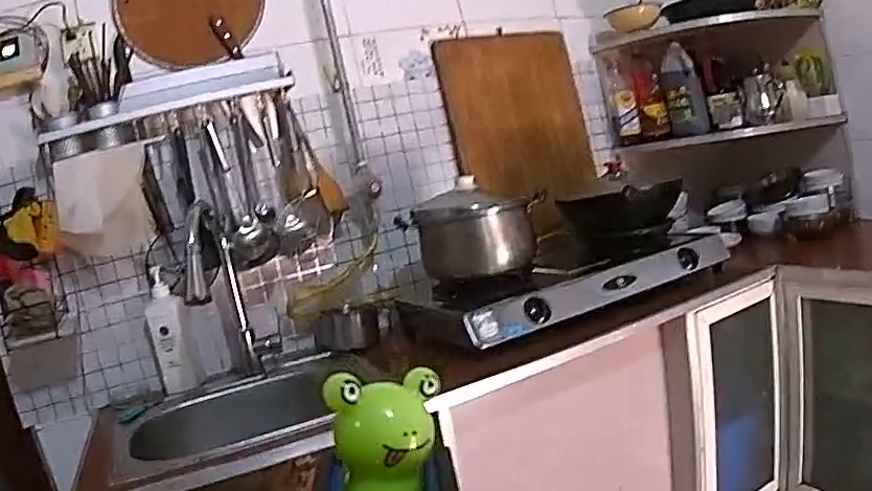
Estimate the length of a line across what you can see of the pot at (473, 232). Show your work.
True size: about 24.9 cm
Edges: (415, 223), (536, 239)
Size in pixels = sqrt((536 - 415)^2 + (239 - 223)^2) = 122 px
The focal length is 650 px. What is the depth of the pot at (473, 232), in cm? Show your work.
Depth = focal length * true size / size in pixels = 650 * 24.9 / 122 = 132.7 cm
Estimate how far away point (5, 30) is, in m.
1.236
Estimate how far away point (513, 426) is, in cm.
115.9
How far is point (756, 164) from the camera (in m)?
1.797
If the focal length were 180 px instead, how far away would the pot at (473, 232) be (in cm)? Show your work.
Depth = focal length * true size / size in pixels = 180 * 24.9 / 122 = 36.7 cm
